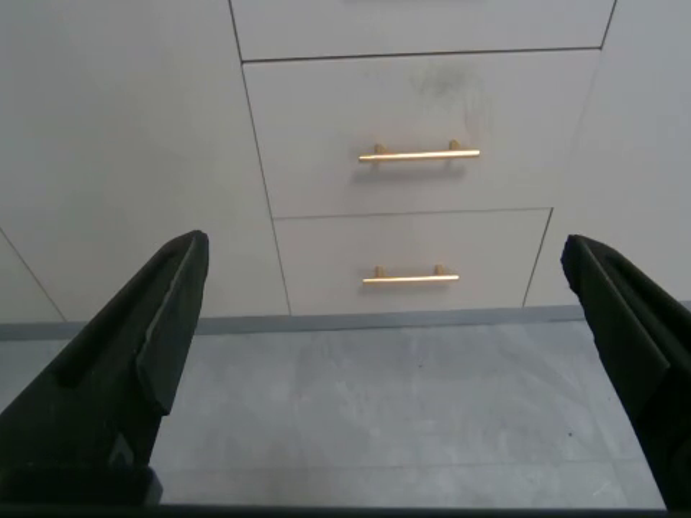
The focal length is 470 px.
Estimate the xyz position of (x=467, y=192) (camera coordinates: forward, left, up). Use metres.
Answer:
(0.648, -0.169, 0.093)

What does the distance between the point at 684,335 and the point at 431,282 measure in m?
0.68

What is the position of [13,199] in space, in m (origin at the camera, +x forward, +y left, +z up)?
(0.643, 0.450, 0.081)

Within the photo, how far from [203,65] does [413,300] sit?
19.53 inches

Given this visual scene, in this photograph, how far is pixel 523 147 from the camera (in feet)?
1.96

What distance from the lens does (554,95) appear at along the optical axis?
54.7 centimetres

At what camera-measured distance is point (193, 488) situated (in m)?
0.66

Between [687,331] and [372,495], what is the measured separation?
2.105 ft

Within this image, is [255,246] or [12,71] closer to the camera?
[12,71]

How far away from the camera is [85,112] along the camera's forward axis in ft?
1.82

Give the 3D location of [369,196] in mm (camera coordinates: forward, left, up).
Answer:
(651, -33, 87)

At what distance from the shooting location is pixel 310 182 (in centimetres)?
63.1

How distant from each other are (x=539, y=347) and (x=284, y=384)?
1.384 feet

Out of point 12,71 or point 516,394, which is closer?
point 12,71

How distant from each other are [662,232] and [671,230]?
13 mm

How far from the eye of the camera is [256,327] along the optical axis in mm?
827

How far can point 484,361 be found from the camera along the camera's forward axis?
0.76 metres

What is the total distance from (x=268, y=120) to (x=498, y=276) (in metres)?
0.45

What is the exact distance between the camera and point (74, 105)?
1.797 ft

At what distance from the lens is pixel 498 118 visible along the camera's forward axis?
568 millimetres
